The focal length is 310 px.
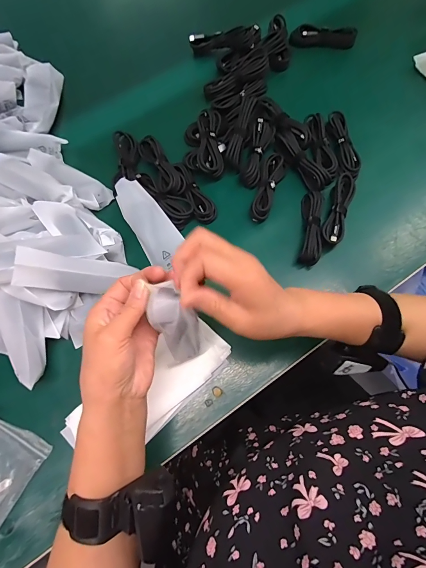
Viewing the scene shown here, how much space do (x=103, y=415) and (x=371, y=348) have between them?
25.8 cm

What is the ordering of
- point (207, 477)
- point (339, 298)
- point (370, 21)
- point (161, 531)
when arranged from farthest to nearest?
point (370, 21)
point (207, 477)
point (339, 298)
point (161, 531)

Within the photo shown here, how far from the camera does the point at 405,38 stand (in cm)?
53.4

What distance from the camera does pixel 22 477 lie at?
1.164ft

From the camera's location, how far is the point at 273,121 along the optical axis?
49.4 centimetres

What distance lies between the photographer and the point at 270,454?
10.54 inches

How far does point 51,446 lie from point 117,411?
0.592ft

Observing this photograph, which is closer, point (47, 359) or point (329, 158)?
point (47, 359)

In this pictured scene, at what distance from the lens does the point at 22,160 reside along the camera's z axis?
468mm

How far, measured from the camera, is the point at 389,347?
12.09 inches

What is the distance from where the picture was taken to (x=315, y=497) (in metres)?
0.214

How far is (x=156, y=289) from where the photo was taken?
27.8 centimetres

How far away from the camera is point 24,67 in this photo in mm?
523

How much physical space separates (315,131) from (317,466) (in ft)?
1.519

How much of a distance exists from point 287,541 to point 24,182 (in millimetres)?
506

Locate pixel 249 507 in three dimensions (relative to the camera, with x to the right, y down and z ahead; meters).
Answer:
(0.027, 0.167, 0.234)

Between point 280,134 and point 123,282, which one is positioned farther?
point 280,134

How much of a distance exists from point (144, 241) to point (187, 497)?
1.083 feet

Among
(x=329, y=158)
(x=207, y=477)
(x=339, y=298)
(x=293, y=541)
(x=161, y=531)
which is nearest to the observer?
(x=293, y=541)

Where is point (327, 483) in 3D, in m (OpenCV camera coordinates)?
(0.081, 0.141, 0.222)

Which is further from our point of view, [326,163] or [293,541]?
[326,163]

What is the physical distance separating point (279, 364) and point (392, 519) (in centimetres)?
21.0

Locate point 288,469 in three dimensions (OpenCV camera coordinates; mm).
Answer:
(59, 145, 247)
